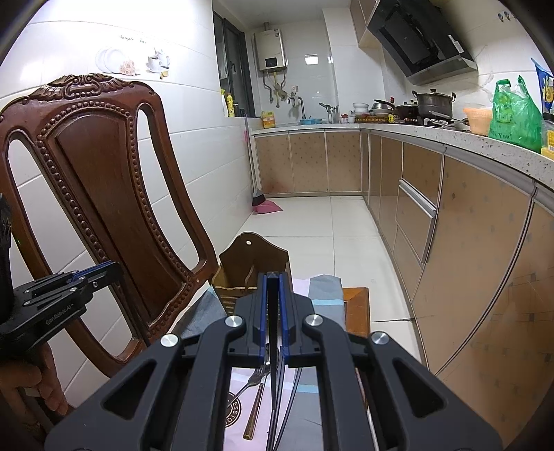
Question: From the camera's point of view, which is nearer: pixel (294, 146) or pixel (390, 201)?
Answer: Pixel (390, 201)

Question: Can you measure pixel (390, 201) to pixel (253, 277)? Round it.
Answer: 43 inches

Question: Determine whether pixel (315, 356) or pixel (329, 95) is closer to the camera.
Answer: Pixel (315, 356)

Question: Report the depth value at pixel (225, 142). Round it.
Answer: 61 inches

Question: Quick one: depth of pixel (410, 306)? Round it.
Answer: 31 inches

